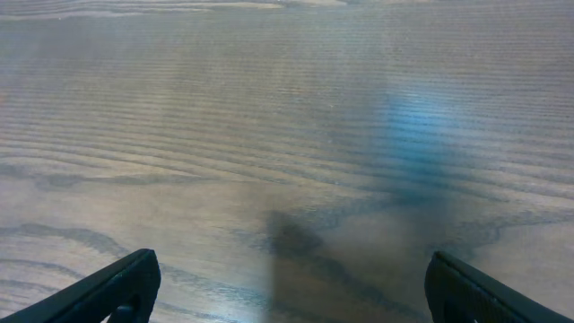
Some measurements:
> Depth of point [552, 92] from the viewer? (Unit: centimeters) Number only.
19.6
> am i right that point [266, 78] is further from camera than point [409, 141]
yes
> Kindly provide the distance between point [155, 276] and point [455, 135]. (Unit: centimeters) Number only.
19.4
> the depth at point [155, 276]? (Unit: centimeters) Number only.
9.9
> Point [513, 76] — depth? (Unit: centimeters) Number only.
20.6
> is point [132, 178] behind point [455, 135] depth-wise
yes
